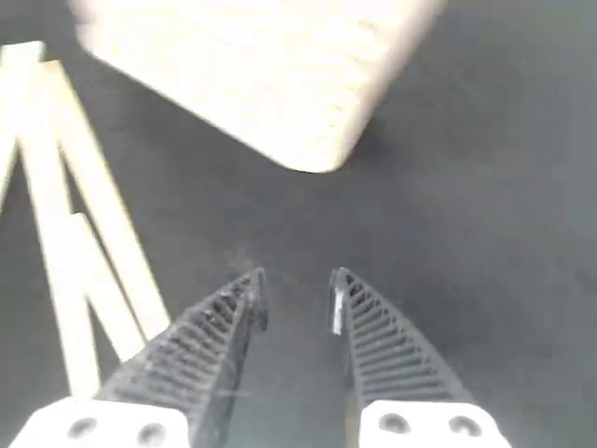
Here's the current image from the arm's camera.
1. How do the surface at (484, 283) and the surface at (222, 332) compare, which is closer to the camera?
[1] the surface at (484, 283)
[2] the surface at (222, 332)
2
2. Measure the surface at (484, 283) to the chopsticks at (56, 234), straight line.
[1] 0.22 meters
[2] 0.10 meters
1
3. How far from the camera would you say the surface at (283, 185) is?
[1] 0.22 meters
[2] 0.32 meters
1
4. Please report the distance between the lens and the chopsticks at (56, 234).
[1] 0.20 meters
[2] 0.13 meters
[3] 0.08 meters
[4] 0.05 meters
1
5. Looking at this photo, what's the depth of the surface at (24, 189)?
[1] 0.10 meters
[2] 0.20 meters
2
